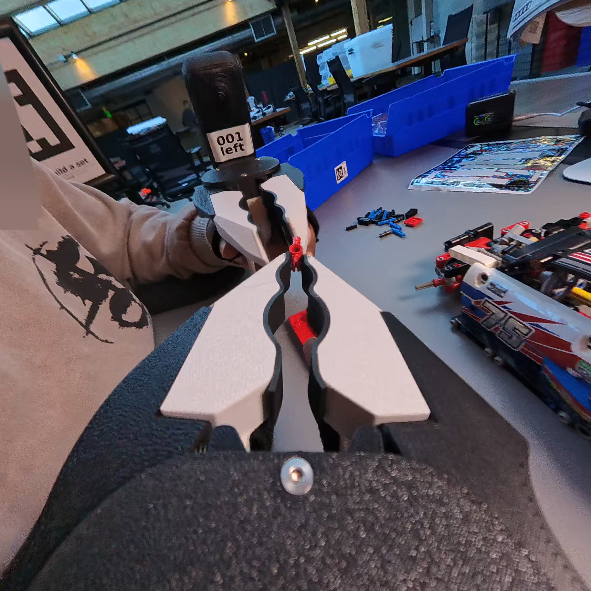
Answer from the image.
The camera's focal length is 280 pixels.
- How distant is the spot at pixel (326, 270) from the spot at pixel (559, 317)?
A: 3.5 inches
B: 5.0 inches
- B
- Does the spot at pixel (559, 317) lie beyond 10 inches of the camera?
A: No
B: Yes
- A
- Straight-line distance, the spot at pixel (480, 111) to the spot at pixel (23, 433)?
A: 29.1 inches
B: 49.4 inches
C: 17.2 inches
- A
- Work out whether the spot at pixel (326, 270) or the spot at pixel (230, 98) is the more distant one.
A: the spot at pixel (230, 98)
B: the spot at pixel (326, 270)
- A
